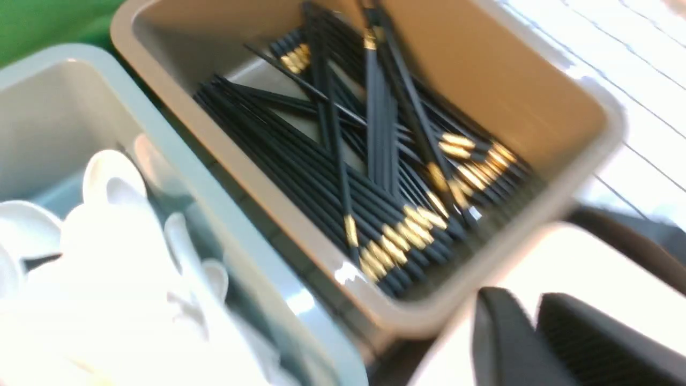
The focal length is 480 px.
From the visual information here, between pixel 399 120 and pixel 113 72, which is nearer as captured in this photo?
pixel 113 72

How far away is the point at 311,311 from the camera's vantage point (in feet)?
0.85

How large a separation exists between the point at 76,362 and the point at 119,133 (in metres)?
0.15

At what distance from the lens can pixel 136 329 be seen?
0.827ft

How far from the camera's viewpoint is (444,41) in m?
0.39

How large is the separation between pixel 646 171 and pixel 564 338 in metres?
0.37

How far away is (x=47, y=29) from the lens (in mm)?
304

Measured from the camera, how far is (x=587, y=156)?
0.30m

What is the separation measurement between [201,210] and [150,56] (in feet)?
0.36

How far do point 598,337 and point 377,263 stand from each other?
0.25 meters

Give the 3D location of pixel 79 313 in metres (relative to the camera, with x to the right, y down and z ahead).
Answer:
(-0.140, 0.060, 0.257)

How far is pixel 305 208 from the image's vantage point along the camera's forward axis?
35.3 centimetres

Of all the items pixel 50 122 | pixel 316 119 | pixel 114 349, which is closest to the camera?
pixel 114 349

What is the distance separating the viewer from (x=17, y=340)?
0.852 feet

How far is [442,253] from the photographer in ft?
1.10

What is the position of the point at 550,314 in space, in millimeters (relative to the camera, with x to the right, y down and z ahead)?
(45, 25, 106)

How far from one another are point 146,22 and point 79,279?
0.586 feet

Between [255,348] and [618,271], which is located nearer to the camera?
[255,348]

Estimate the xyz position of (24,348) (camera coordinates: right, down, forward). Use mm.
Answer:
(-172, 80, 259)

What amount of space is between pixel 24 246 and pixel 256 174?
0.523 feet

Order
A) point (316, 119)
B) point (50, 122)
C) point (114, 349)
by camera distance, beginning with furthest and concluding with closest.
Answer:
point (316, 119) > point (50, 122) > point (114, 349)

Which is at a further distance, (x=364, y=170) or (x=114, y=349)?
(x=364, y=170)

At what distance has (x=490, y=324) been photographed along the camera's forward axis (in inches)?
3.90
